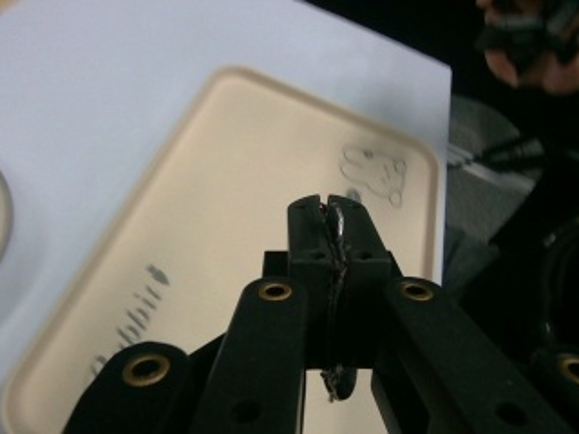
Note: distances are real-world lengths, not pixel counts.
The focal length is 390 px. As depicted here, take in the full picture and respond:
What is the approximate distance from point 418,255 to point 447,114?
0.23 m

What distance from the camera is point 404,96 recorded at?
50.2 cm

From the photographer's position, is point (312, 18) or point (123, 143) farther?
point (312, 18)

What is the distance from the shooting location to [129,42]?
419 mm

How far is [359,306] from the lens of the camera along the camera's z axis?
83mm

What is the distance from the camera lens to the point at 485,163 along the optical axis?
1.56 metres

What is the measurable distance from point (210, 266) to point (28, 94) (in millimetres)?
231

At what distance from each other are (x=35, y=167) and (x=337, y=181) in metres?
0.27

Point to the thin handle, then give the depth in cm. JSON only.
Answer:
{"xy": [333, 237], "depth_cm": 9.4}

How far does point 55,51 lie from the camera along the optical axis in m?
0.38

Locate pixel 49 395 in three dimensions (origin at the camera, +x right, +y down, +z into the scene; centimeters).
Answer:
(-14.5, 10.8, 23.4)

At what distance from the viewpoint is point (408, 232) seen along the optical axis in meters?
0.38

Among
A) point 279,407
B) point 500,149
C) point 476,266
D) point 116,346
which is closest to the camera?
point 279,407

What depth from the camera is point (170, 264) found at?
0.984 ft

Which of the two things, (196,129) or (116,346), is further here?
(196,129)

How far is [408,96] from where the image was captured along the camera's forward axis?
504 mm

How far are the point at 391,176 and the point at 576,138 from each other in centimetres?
20.5

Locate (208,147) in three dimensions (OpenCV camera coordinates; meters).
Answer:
(-0.076, -0.066, 0.370)
